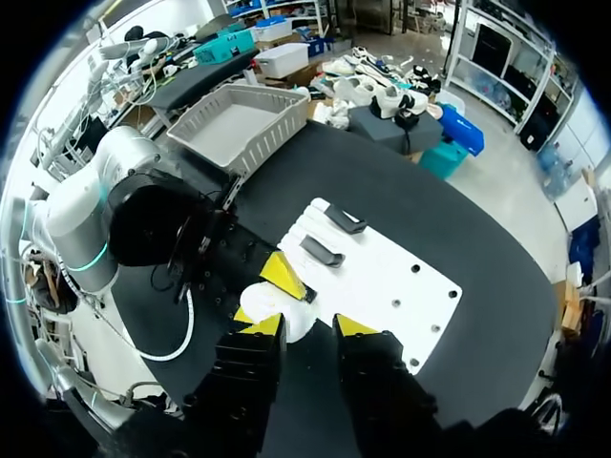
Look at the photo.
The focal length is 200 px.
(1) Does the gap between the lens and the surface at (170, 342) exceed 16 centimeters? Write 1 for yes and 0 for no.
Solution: 1
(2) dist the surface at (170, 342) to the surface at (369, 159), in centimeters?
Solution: 54.2 centimeters.
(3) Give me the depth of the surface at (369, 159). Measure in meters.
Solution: 0.365 meters.
